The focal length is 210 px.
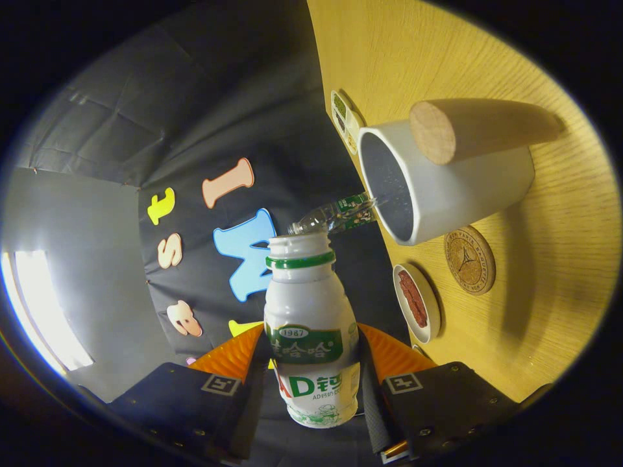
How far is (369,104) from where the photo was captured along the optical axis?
29.5cm

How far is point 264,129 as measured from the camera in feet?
2.510

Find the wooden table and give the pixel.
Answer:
(550, 285)

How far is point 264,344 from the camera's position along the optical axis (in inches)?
4.18

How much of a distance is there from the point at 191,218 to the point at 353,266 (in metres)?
0.727

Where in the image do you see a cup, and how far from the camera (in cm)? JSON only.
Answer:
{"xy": [466, 188], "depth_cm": 7.1}

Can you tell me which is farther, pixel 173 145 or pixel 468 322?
pixel 173 145

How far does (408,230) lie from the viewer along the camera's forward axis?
0.097 metres

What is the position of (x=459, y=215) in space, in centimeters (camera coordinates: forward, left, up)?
(8.1, -6.8, 1.0)

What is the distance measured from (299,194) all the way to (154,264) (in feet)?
2.895

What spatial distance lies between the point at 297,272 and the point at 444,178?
0.270 ft

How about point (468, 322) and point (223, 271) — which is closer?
point (468, 322)

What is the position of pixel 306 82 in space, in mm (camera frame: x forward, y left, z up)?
(647, 26, 697)

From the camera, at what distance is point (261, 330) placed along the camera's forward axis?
0.119m

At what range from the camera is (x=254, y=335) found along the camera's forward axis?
11.2cm

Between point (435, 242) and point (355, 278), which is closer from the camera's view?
point (435, 242)

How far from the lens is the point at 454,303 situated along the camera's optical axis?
0.742 ft

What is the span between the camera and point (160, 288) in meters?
0.889

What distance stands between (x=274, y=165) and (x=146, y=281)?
1.034 meters
